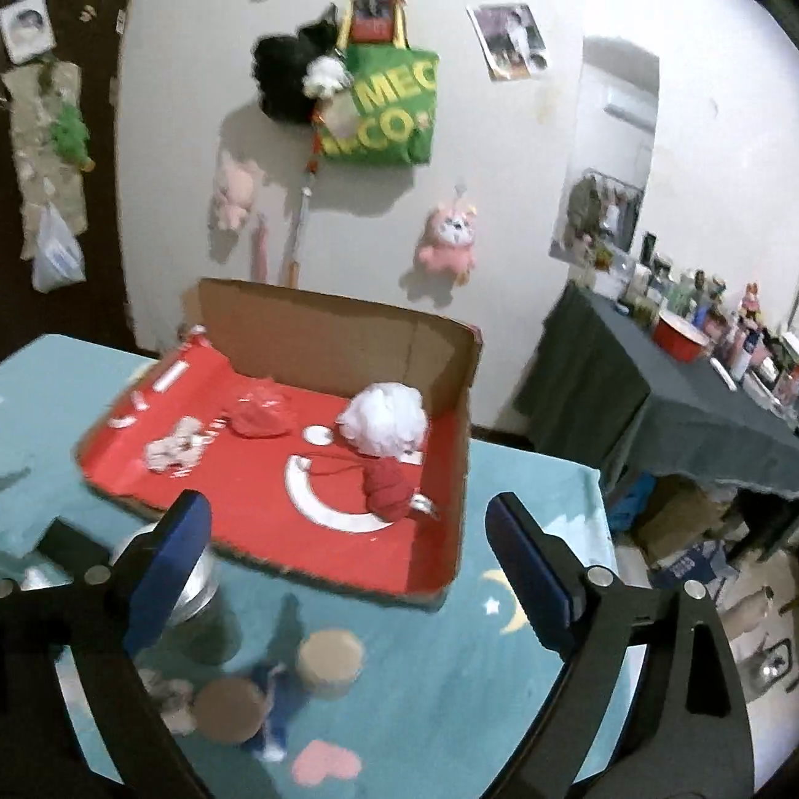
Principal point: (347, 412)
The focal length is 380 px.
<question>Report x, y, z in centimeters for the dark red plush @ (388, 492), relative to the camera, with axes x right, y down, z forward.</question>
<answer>3.9, 9.3, 34.0</answer>
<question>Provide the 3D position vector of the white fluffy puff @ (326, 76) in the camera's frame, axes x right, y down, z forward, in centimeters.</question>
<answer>-5.0, -81.5, 72.9</answer>
